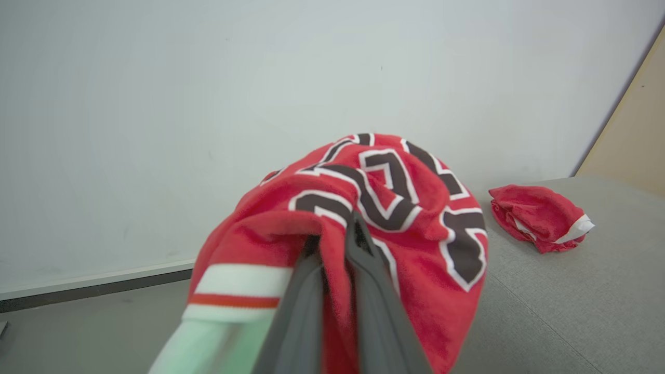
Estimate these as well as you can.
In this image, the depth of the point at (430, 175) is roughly 4 in.
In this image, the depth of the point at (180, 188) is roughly 23 in.
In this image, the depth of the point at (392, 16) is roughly 23 in.
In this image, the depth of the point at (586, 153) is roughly 53 in.
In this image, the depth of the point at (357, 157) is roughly 4 in.
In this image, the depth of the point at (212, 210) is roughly 26 in.
